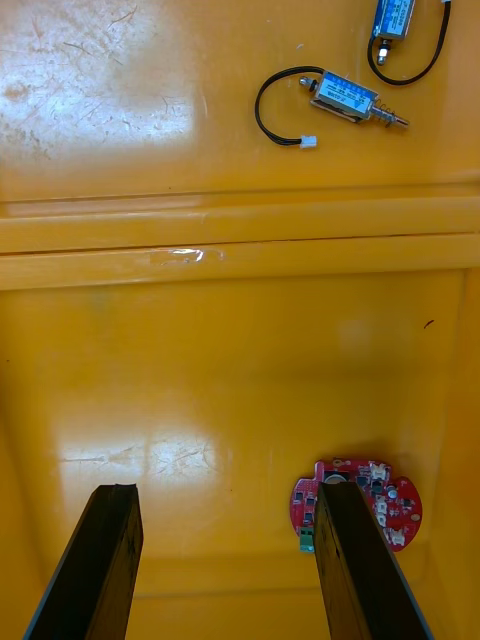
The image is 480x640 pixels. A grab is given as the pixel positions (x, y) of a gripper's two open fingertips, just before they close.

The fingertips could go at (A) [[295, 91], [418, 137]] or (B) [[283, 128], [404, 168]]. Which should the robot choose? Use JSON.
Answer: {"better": "A", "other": "misses"}

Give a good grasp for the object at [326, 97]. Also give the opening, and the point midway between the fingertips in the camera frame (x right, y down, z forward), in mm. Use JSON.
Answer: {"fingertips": [[348, 142], [376, 73]], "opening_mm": 35, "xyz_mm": [69, -106, 205]}

